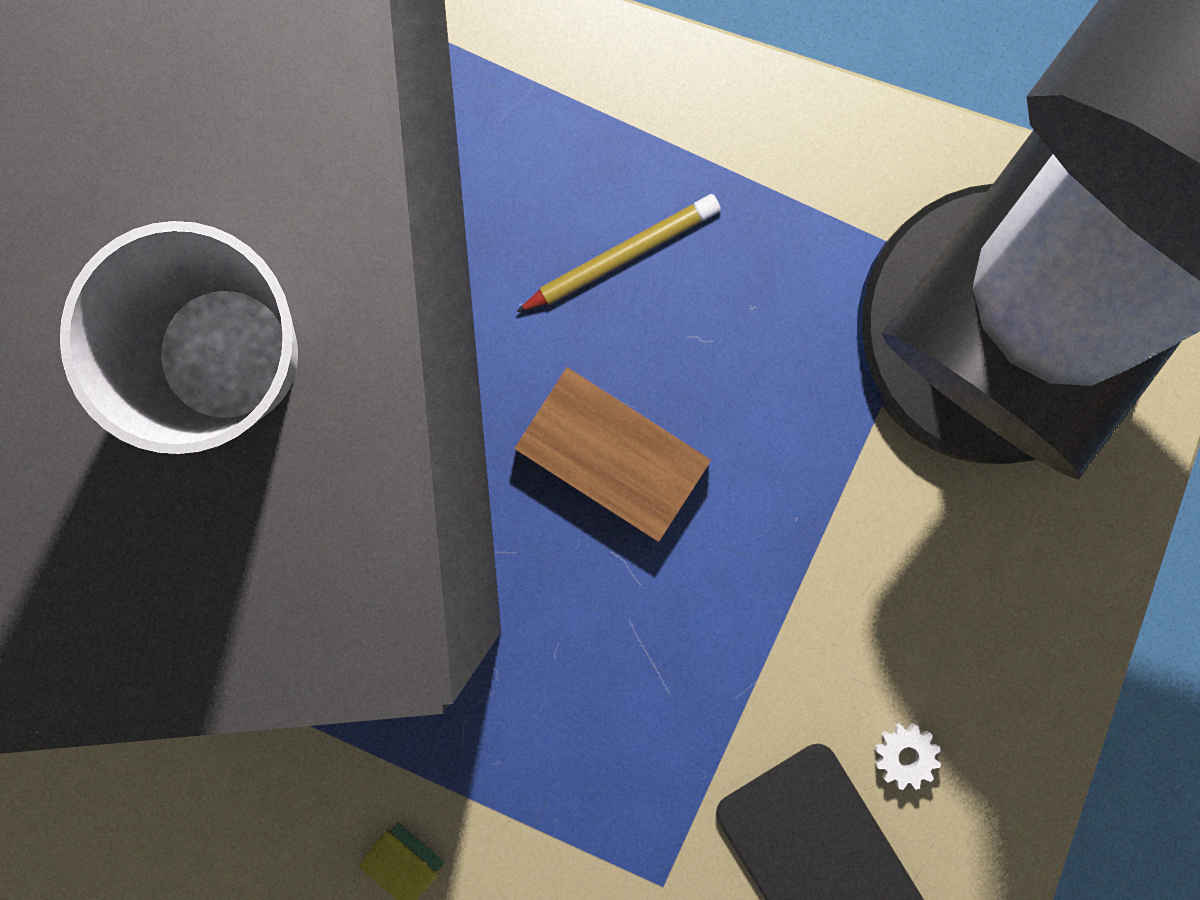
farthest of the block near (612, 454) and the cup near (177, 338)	the block
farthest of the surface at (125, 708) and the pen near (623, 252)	the pen near (623, 252)
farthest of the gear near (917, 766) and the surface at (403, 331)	the gear near (917, 766)
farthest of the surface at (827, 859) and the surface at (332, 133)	the surface at (827, 859)
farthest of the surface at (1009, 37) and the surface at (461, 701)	the surface at (1009, 37)
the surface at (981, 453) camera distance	1.35 meters
